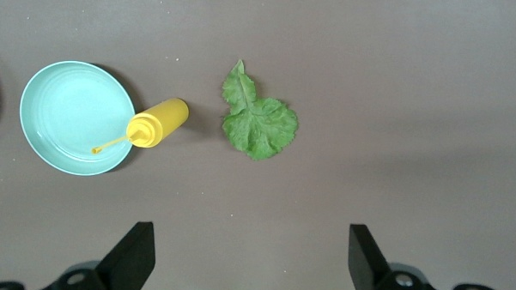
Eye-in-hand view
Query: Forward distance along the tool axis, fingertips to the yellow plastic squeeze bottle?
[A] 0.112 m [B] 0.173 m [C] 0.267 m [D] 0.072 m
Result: [C] 0.267 m
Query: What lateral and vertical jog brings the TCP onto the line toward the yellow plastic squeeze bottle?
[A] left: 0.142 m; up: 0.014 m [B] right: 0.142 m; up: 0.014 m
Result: [A] left: 0.142 m; up: 0.014 m
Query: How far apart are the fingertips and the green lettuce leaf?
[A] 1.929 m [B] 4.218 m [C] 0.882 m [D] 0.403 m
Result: [D] 0.403 m
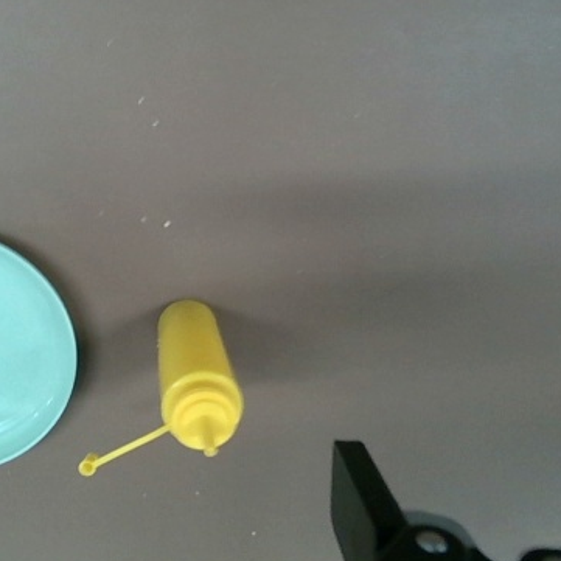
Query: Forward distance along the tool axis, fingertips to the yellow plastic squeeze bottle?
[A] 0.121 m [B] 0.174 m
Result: [B] 0.174 m
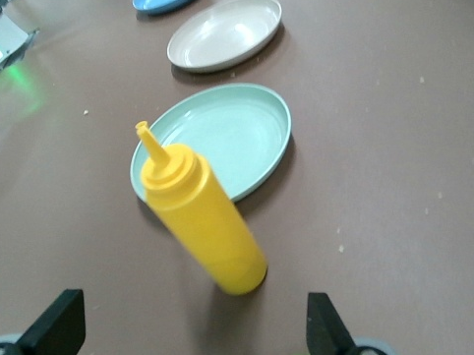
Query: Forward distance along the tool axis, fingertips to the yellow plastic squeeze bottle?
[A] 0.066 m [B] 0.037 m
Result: [A] 0.066 m
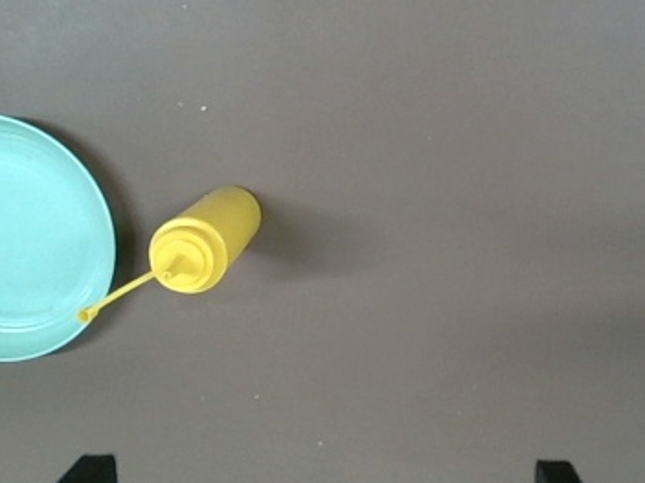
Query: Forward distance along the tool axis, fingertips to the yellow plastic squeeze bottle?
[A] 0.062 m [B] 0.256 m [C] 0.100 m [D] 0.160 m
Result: [B] 0.256 m
